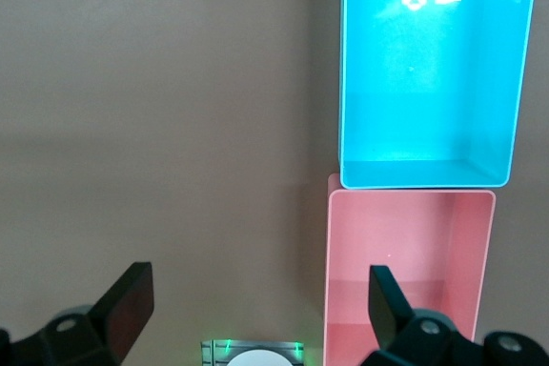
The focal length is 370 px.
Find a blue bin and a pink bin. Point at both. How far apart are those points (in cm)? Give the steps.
Blue bin: at (437, 13), depth ≈ 56.5 cm
Pink bin: at (429, 234), depth ≈ 65.0 cm
Difference in the image plane ≈ 36.4 cm
Depth difference = 65.0 − 56.5 = 8.5 cm
Distance = √(difference in the image plane² + depth difference²) = √(36.4² + 8.5²) = 37.4 cm
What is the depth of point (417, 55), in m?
0.580
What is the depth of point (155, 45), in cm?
57.7
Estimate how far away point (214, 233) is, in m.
0.652
